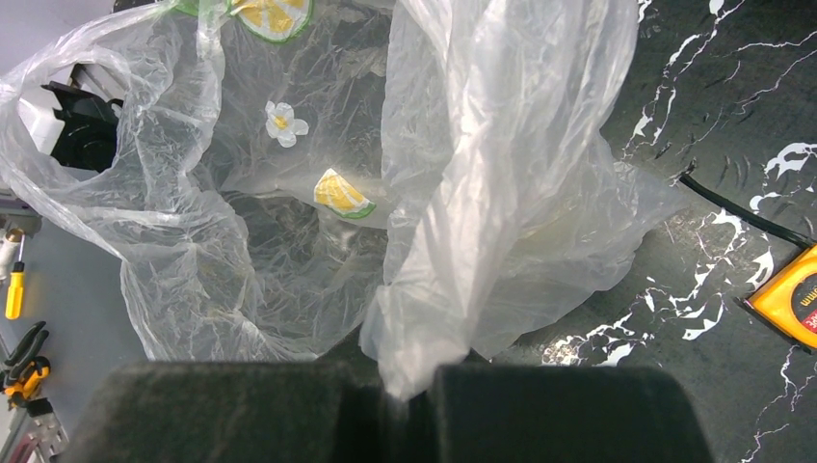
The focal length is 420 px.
<question>what length is the lemon located at (338,197)</question>
<answer>1.7 inches.</answer>
<question>How far is the bag located at (316,159) from me, looking through this camera?</question>
<answer>12.9 inches.</answer>
